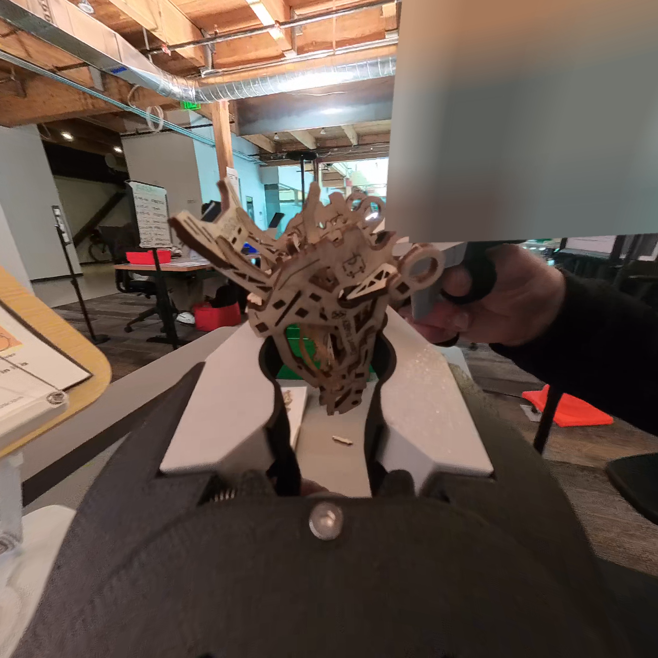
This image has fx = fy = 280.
- Check whether the distance from the camera to the wooden model at [313, 284] is below 5 centimeters. (yes/no)
- no
- More than 80 centimeters between the camera and the surface at [371, 465]? (yes/no)
- no
- What's the camera's distance to the surface at [342, 97] (centimetres)?
- Depth: 372.2 centimeters.
- Which sits closer to the camera, the surface at [348, 68] or the surface at [524, 284], in this frame?
- Pretty sure it's the surface at [524, 284].
- Estimate how far from the lens the surface at [165, 220] is. [centimetres]
- Around 160.6 centimeters.
- The surface at [409, 405] is it farther from camera than the surface at [239, 86]? (yes/no)
- no
